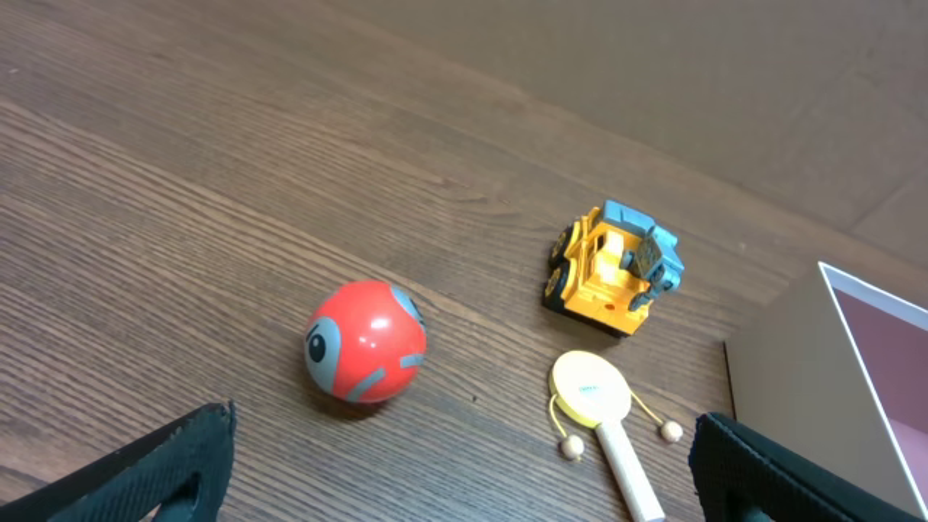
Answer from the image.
Shifting the gripper to the camera's left: is that moving closer to the red ball near (x=366, y=332)?
(A) no
(B) yes
=> B
Measured horizontally, which is nearer the right border of the photo: the yellow toy truck near (x=614, y=261) or the red ball near (x=366, y=332)?
(A) the red ball
(B) the yellow toy truck
=> B
If an object sitting exactly at the photo's centre swapped places with the yellow toy truck near (x=614, y=261), which way would the yellow toy truck near (x=614, y=261) move, right or left?
(A) left
(B) right
=> A
